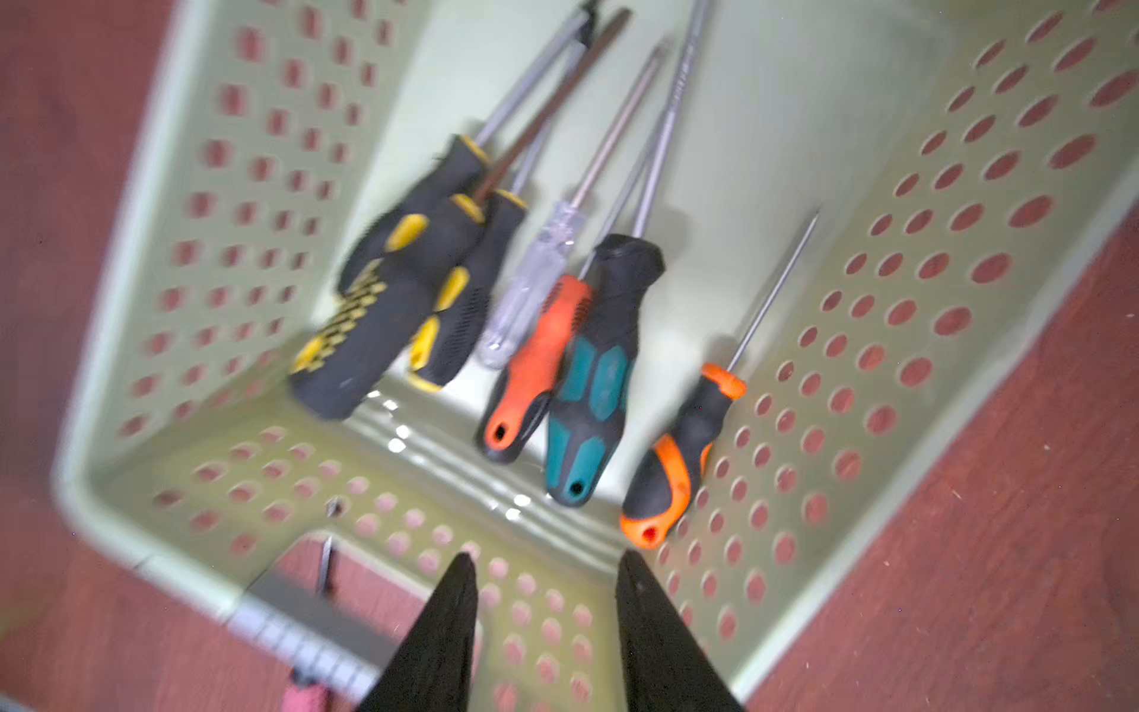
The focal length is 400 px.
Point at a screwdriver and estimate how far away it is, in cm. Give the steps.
Location: (587, 409)
Opposite edges: (601, 243), (663, 259)
Apparent span = √((663 - 601)² + (259 - 243)²) = 64 px
Real span ≈ 2.6 cm
Depth = focal length · real span / apparent span = 400 · 2.6 / 64 = 16.2 cm
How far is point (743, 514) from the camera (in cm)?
13.7
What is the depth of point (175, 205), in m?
0.121
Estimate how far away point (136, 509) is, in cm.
13.1
